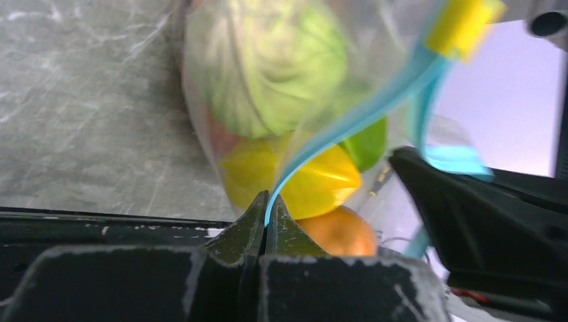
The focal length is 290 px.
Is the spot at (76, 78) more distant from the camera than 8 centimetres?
Yes.
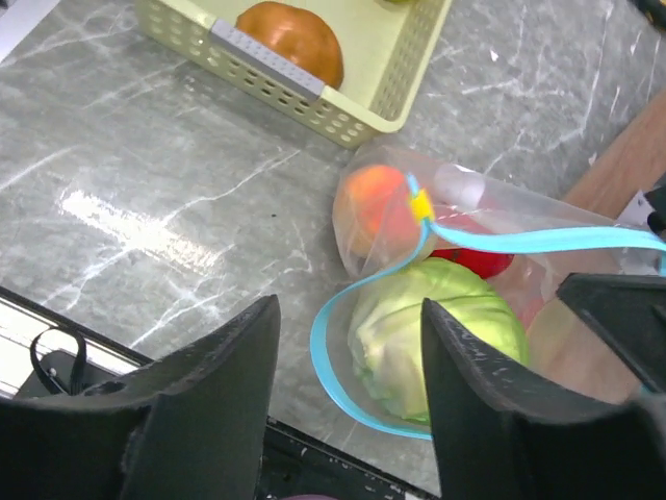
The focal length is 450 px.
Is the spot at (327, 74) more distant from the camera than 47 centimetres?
No.
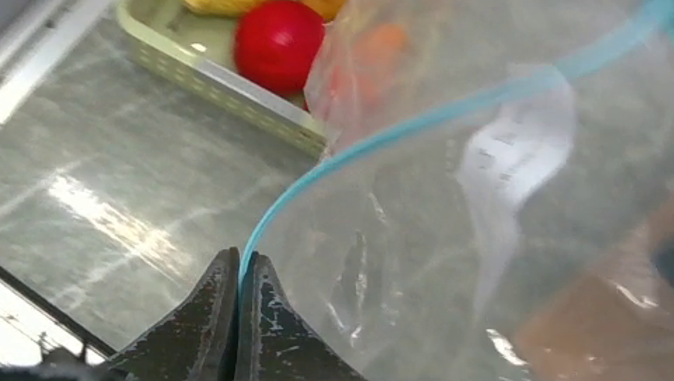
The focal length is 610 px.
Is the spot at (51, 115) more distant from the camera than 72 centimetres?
No.
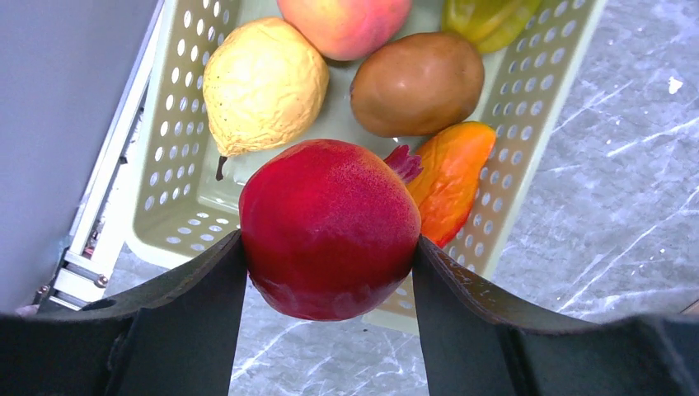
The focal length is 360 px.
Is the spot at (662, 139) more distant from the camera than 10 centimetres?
Yes.
